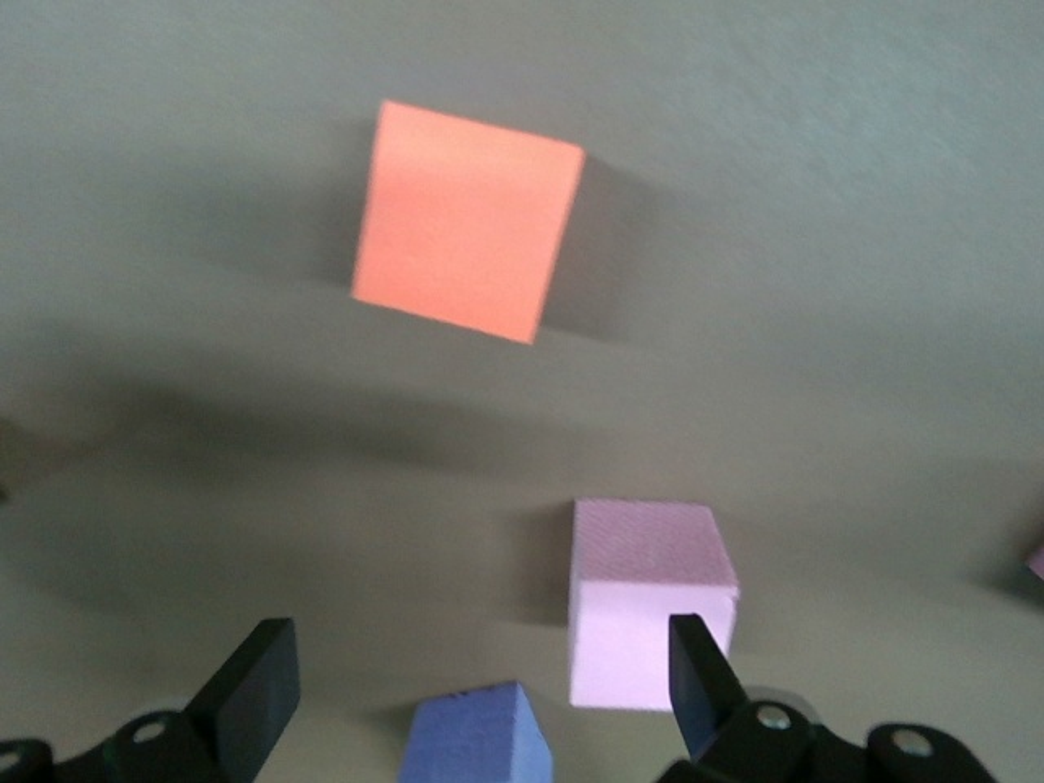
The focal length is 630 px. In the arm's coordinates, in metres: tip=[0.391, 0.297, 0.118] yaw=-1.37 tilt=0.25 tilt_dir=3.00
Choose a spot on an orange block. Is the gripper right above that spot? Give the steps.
Orange block: pixel (465, 219)
Where the gripper would land: (521, 433)
Offset right in the picture ≈ -0.012 m
Offset up in the picture ≈ 0.096 m
Picture right, in the arm's axes = (cos(yaw), sin(yaw)) = (cos(-1.37), sin(-1.37)) = (0.199, -0.980)
Picture up, in the arm's axes = (-sin(yaw), cos(yaw)) = (0.980, 0.199)
Move = offset right × picture right + offset up × picture up = -0.012 × (0.199, -0.980) + 0.096 × (0.980, 0.199) = (0.092, 0.031) m
Target = tip + move = (0.391, 0.297) + (0.092, 0.031) = (0.483, 0.328) m
Distance to move = √(0.092² + 0.031²) = 0.097 m
Lined up (within 0.02 m)? 0.097 ≥ 0.02, so no
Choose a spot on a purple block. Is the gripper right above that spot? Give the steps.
Purple block: pixel (628, 637)
Where the gripper would land: (521, 433)
Offset right in the picture ≈ 0.044 m
Offset up in the picture ≈ -0.058 m
Picture right, in the arm's axes = (cos(yaw), sin(yaw)) = (cos(-1.37), sin(-1.37)) = (0.199, -0.980)
Picture up, in the arm's axes = (-sin(yaw), cos(yaw)) = (0.980, 0.199)
Move = offset right × picture right + offset up × picture up = 0.044 × (0.199, -0.980) + (-0.058) × (0.980, 0.199) = (-0.048, -0.055) m
Target = tip + move = (0.391, 0.297) + (-0.048, -0.055) = (0.343, 0.242) m
Distance to move = √((-0.048)² + (-0.055)²) = 0.073 m
Lined up (within 0.02 m)? 0.073 ≥ 0.02, so no
